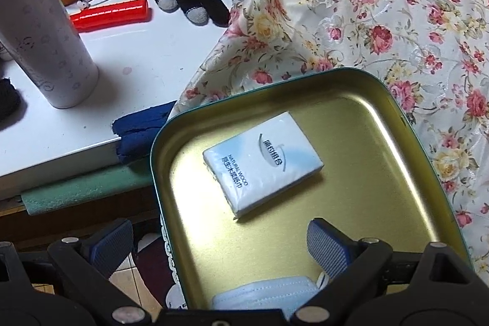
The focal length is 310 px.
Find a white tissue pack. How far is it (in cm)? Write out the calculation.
Location: (263, 163)
Endpoints: (220, 184), (305, 136)
Size in pixels = √((305 − 220)² + (184 − 136)²) = 98 px
Physical size ≈ 6.9 cm
Depth = focal length × physical size / size in pixels = 310 × 6.9 / 98 = 21.8 cm
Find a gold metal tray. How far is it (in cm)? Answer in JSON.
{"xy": [424, 170], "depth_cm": 20.7}
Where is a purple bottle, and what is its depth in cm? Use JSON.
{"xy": [26, 16], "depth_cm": 17.3}
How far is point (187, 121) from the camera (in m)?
0.233
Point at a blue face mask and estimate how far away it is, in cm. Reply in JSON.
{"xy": [261, 298], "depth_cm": 16.7}
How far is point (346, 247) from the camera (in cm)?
9.8
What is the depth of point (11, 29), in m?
0.174
